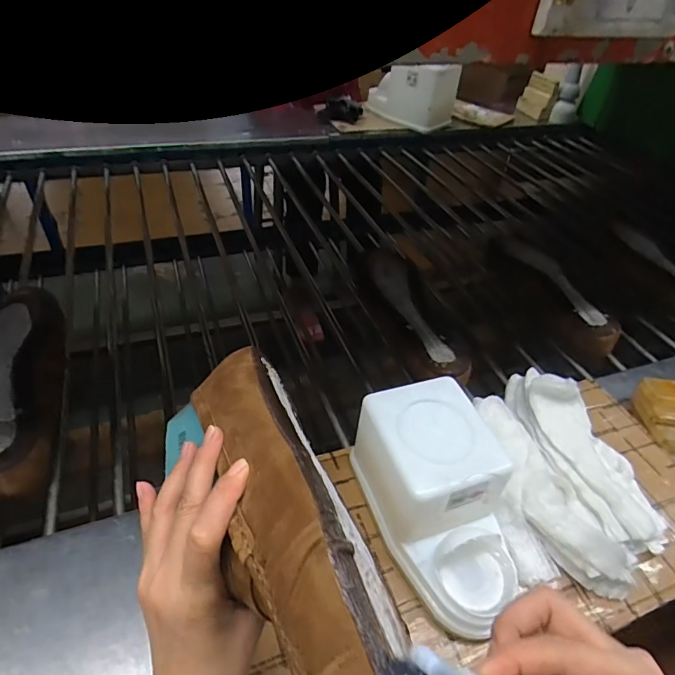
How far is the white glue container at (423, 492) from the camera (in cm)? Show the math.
Edge pixels: (381, 390), (488, 637)
Real span ~ 23.3 cm
Span in the image = sqrt((488 - 381)**2 + (637 - 390)**2) = 269 px
Focal length ~ 460 px
Depth = focal length * real span / span in the image = 460 * 23.3 / 269 = 39.8 cm
